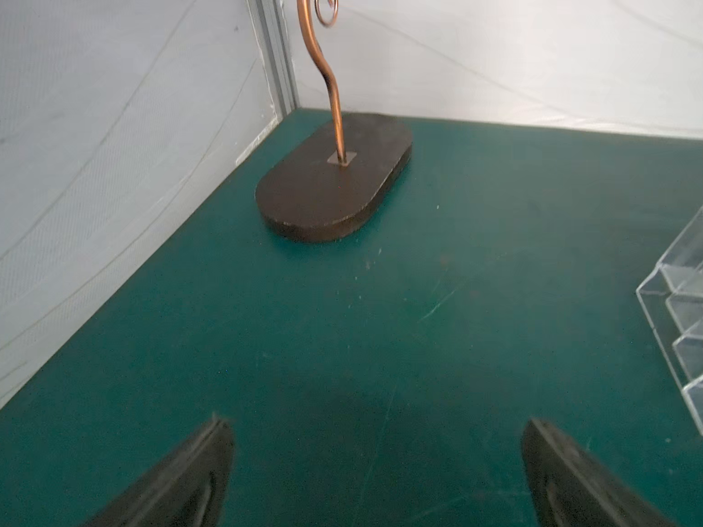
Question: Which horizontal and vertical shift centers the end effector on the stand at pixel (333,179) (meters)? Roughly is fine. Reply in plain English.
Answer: Before approaching the stand at pixel (333,179), the arm must first move 0.04 meters left and 0.02 meters up.

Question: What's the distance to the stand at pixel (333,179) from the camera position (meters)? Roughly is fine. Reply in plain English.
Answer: The z-distance from the camera to the stand at pixel (333,179) is 0.29 meters.

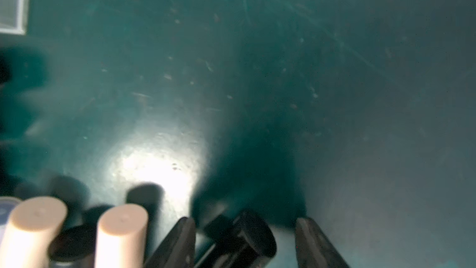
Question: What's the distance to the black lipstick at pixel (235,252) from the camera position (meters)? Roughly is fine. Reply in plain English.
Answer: The z-distance from the camera to the black lipstick at pixel (235,252) is 0.08 meters.

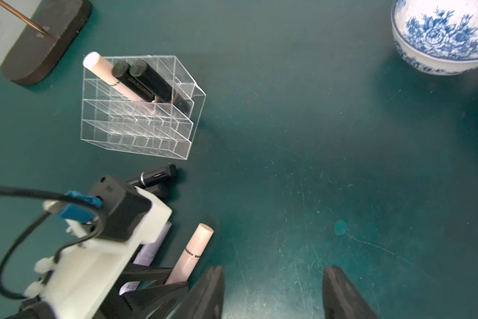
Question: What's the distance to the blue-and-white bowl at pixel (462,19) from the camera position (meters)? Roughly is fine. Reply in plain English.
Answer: The z-distance from the camera to the blue-and-white bowl at pixel (462,19) is 0.24 meters.

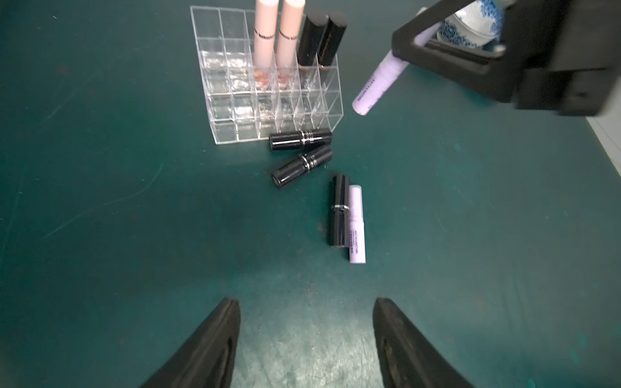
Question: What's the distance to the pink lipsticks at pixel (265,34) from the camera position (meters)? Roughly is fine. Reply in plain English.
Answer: The z-distance from the camera to the pink lipsticks at pixel (265,34) is 0.20 meters.

